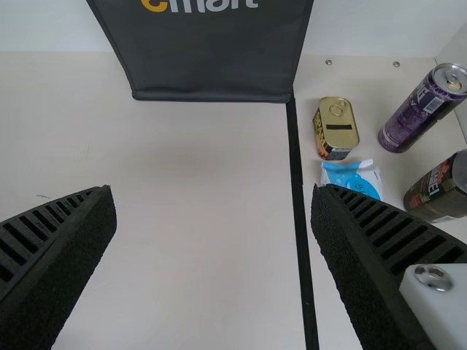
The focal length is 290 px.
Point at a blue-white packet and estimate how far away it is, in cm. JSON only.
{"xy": [360, 176], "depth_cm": 42.2}
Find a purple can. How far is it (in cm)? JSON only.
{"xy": [441, 90], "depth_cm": 37.2}
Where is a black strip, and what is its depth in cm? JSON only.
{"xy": [300, 222], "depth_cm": 44.7}
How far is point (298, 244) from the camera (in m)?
0.432
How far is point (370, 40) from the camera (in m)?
0.568
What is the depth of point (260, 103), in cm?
54.1
